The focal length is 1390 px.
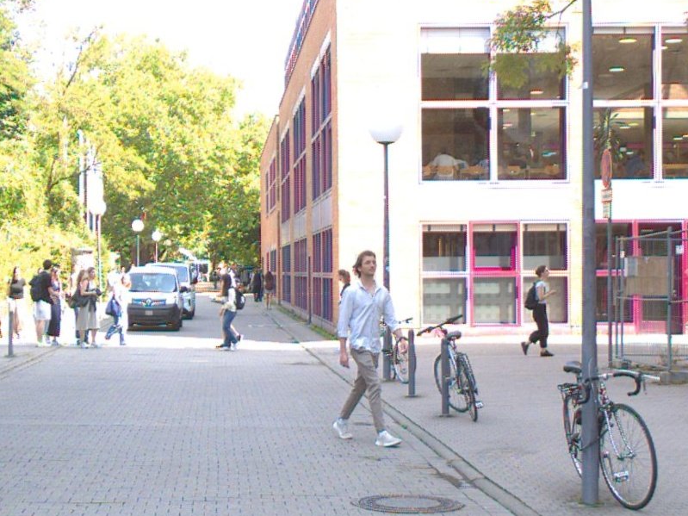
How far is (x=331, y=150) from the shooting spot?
40.0m

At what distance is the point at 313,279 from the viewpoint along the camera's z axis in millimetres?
44044

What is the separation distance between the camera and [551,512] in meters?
9.43

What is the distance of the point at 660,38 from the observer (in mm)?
35109

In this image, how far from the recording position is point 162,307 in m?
39.8

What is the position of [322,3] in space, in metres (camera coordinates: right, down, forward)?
(-0.62, -6.89, 39.65)

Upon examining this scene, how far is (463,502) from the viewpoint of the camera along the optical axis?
32.7 ft

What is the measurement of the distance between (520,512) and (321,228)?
30.9 meters

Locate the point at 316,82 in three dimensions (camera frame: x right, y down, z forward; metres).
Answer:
(-0.86, -5.07, 42.17)

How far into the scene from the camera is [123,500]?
9865mm

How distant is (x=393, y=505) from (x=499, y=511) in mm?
753

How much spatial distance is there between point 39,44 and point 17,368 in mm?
48881

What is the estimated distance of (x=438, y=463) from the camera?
12.3 meters

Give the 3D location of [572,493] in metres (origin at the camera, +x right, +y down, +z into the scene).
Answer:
(1.65, 1.63, 10.18)

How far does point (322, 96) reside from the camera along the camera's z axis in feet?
131
